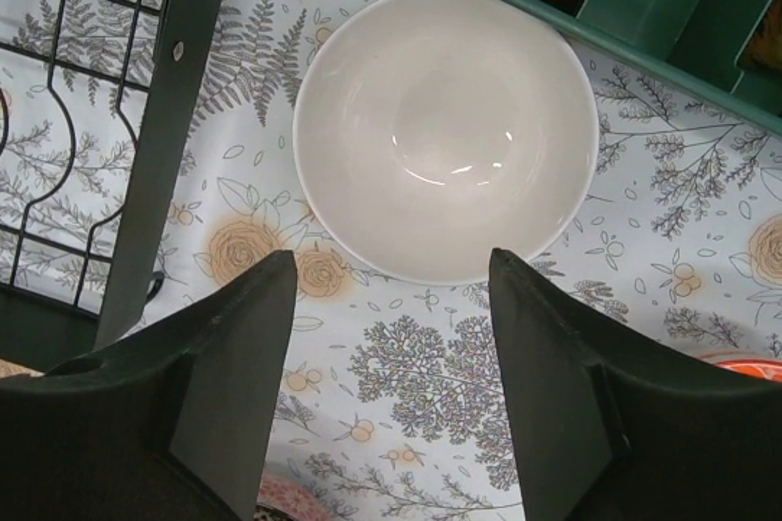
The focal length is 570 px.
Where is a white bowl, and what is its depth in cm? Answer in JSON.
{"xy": [445, 133], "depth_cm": 28.0}
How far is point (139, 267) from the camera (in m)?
0.280
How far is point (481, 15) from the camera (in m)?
0.219
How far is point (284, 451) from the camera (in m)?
0.330
